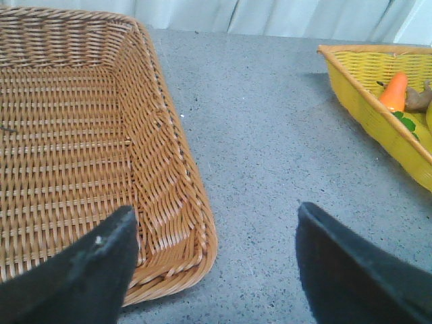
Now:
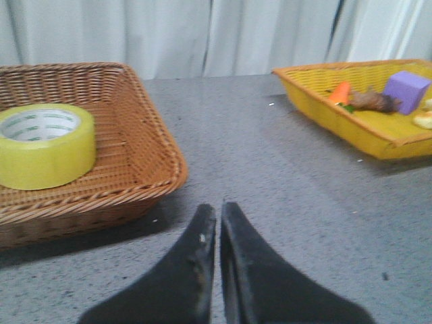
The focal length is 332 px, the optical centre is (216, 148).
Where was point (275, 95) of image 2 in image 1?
[313, 73]
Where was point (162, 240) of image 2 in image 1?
[167, 313]
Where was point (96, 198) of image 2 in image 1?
hidden
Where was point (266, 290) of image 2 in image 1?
on the gripper
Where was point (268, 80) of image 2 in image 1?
[305, 48]
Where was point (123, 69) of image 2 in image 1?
[132, 27]
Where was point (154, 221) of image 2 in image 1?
hidden
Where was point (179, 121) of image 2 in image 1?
[196, 103]
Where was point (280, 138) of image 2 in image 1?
[317, 146]
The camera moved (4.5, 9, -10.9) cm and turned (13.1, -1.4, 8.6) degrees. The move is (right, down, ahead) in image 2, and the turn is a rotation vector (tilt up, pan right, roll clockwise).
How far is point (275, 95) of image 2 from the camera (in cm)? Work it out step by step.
In image 1: (313, 73)
Lens distortion: small
With the camera's turn undone = (313, 73) rotated by (-13.1, 1.4, -8.6) degrees = (312, 136)
Disparity in y = 136 - 95 = 41 px
Pixels from centre = 136 - 148 = -12 px
Depth = (focal length × move down - pixels from centre × move ahead) / disparity = (332 × 9 - (-12) × (-10.9)) / 41 = (2988 - 130.8) / 41 = 2857.2 / 41 = 69.7 cm
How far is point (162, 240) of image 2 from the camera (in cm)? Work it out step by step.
In image 1: (167, 313)
Lens distortion: small
With the camera's turn undone = (167, 313) rotated by (-13.1, 1.4, -8.6) degrees = (204, 427)
Disparity in y = 427 - 240 = 187 px
Pixels from centre = 427 - 148 = 279 px
Depth = (focal length × move down - pixels from centre × move ahead) / disparity = (332 × 9 - 279 × (-10.9)) / 187 = (2988 - (-3041.1)) / 187 = 6029.1 / 187 = 32.2 cm
